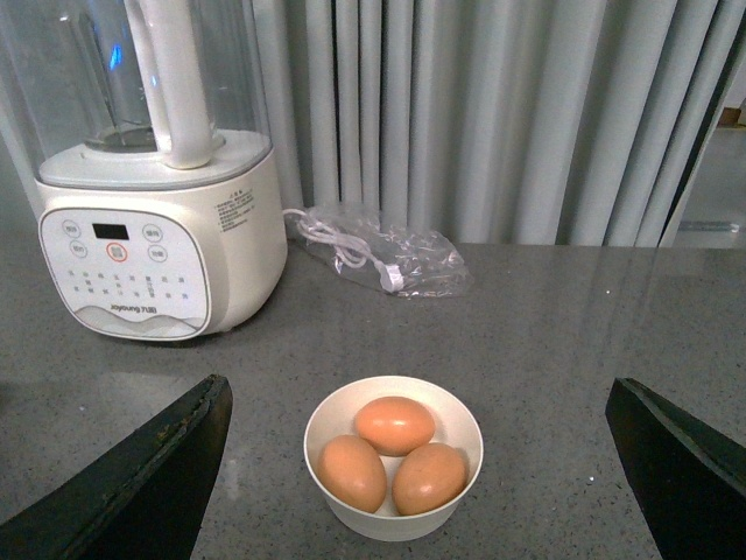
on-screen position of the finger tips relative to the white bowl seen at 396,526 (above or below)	above
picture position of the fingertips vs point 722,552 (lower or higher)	higher
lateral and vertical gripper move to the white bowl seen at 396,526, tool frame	right: 5 mm; down: 187 mm
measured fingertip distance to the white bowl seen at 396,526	206 mm
